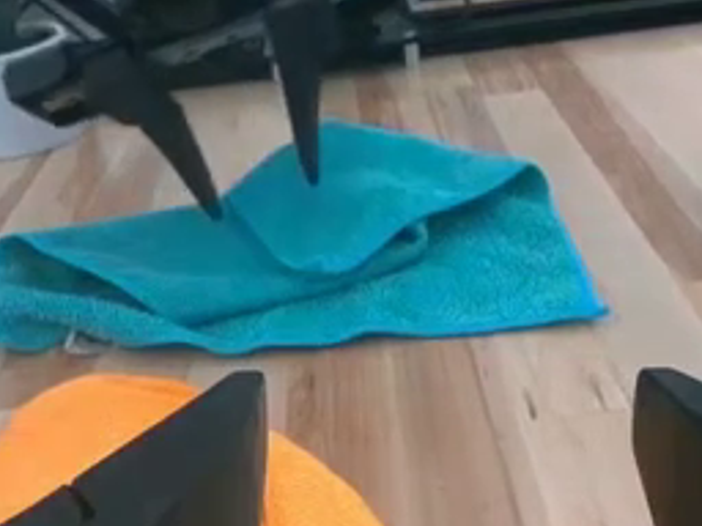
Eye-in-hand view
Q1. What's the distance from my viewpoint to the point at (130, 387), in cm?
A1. approximately 35.7 centimeters

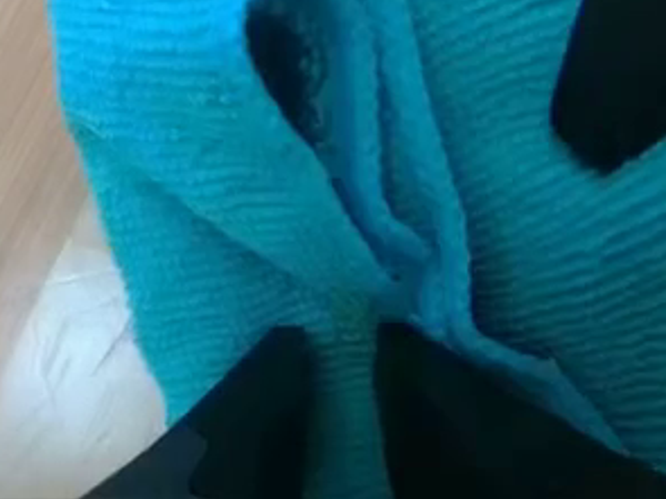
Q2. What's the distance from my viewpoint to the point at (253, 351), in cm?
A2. approximately 9.5 centimeters

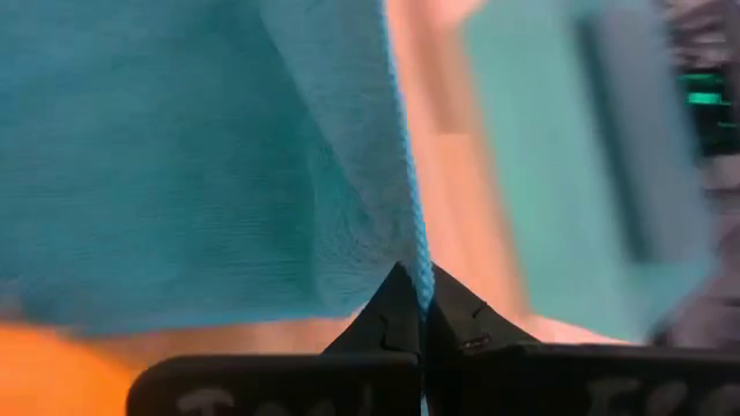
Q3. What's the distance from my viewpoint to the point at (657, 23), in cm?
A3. approximately 34.0 centimeters

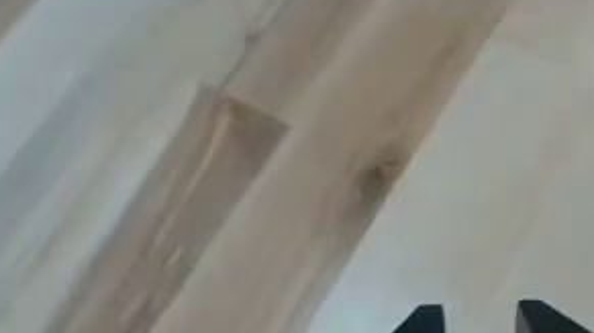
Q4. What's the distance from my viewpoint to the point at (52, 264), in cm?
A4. approximately 23.1 centimeters

